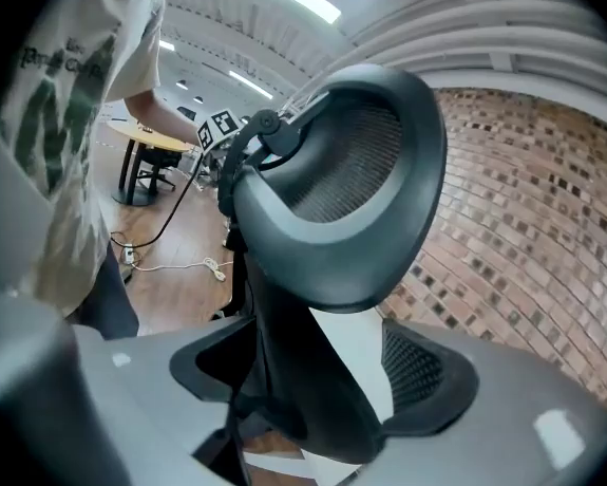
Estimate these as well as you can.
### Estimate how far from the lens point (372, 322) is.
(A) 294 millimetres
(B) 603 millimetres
(B)

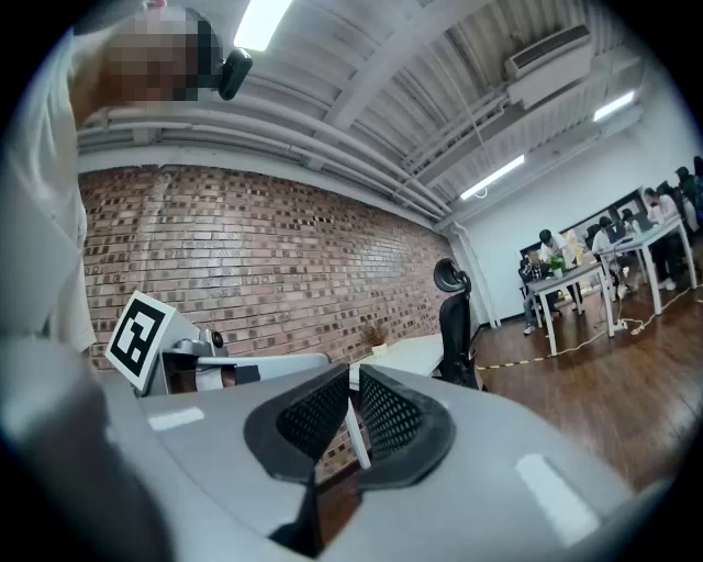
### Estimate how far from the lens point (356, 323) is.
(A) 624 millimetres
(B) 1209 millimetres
(B)

